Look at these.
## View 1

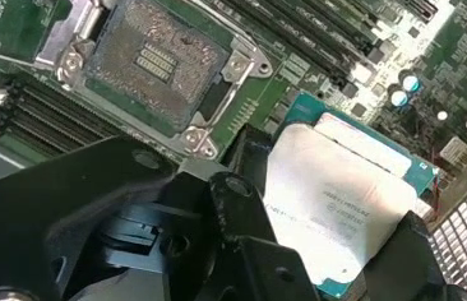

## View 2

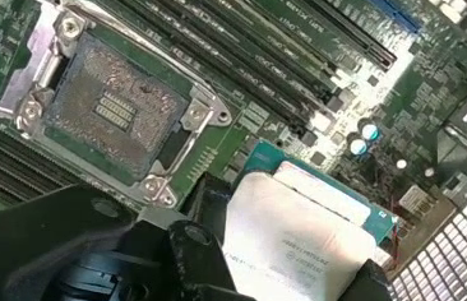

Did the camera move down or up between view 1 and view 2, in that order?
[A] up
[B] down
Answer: [A]
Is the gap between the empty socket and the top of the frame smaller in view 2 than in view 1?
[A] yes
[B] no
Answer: [B]
